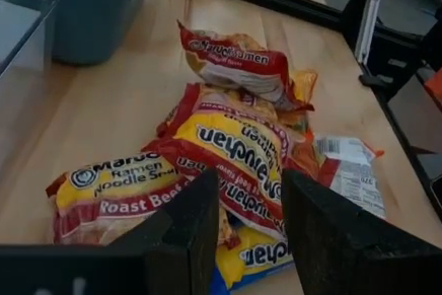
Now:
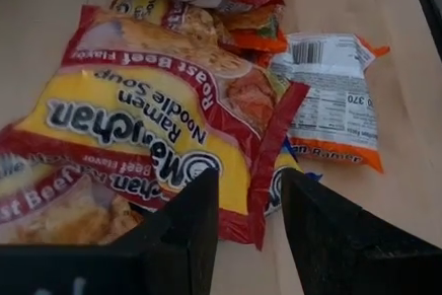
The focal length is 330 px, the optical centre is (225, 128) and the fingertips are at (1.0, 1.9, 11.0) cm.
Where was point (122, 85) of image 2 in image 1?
[242, 124]
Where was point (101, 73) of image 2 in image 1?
[228, 115]
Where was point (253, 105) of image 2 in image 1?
[308, 164]
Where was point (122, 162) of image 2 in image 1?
[237, 175]
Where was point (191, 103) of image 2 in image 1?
[278, 148]
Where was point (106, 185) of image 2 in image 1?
[222, 191]
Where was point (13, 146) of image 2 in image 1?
[170, 149]
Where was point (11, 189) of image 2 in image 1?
[138, 191]
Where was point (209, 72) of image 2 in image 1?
[286, 132]
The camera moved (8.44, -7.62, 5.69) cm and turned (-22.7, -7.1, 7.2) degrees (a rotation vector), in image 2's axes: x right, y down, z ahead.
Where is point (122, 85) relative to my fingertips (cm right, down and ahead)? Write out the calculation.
In image 1: (242, 124)
Lens distortion: small
With the camera's turn undone = (242, 124) rotated by (22.7, 7.1, -7.2) degrees = (278, -21)
Parallax in x = 278 - 122 = 156 px
Pixels from centre = 278 - 225 = 53 px
Depth = (focal length × move right - pixels from centre × move ahead) / parallax = (330 × 8.44 - 53 × 5.69) / 156 = (2785.2 - 301.57) / 156 = 2483.63 / 156 = 15.9 cm
Right of the camera = (x - centre x) × depth / focal length = (122 - 225) × 15.9 / 330 = -5.0 cm
Down from the camera = (y - centre y) × depth / focal length = (85 - 128) × 15.9 / 330 = -2.1 cm
Offset = (right, down, depth) - fingertips = (-5.0, -2.1, 15.9) - (1.0, 1.9, 11.0) = (-6.0, -4.0, 4.9) cm
Would closing now pinch that exact spot? no
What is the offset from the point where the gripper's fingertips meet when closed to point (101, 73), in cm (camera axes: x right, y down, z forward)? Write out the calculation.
In image 1: (228, 115)
Lens distortion: small
With the camera's turn undone = (228, 115) rotated by (22.7, 7.1, -7.2) degrees = (261, -29)
Parallax in x = 261 - 101 = 160 px
Pixels from centre = 261 - 225 = 36 px
Depth = (focal length × move right - pixels from centre × move ahead) / parallax = (330 × 8.44 - 36 × 5.69) / 160 = (2785.2 - 204.84) / 160 = 2580.36 / 160 = 16.1 cm
Right of the camera = (x - centre x) × depth / focal length = (101 - 225) × 16.1 / 330 = -6.0 cm
Down from the camera = (y - centre y) × depth / focal length = (73 - 128) × 16.1 / 330 = -2.7 cm
Offset = (right, down, depth) - fingertips = (-6.0, -2.7, 16.1) - (1.0, 1.9, 11.0) = (-7.0, -4.6, 5.1) cm
Would closing now pinch that exact spot? no
